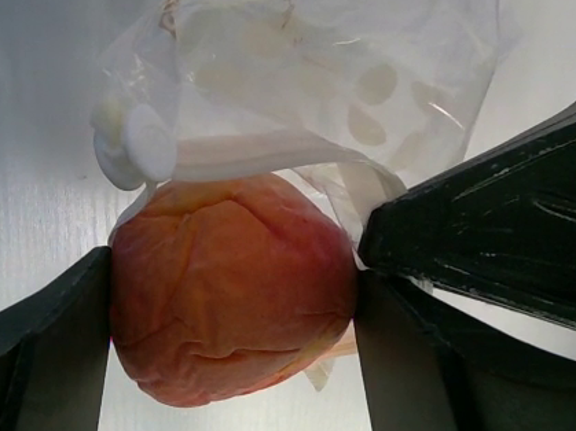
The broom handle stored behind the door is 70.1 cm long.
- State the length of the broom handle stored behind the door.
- 70.1 cm
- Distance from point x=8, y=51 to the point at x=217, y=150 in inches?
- 4.2 in
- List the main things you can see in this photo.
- There is a wrinkled reddish-orange fruit, a clear plastic bag with pale spots, dark gripper fingers and a pale surface.
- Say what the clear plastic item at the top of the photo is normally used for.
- It looks like a plastic bag, which is normally used for holding or storing things.
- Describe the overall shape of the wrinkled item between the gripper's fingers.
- It is roughly round, with creases and folds across its skin.
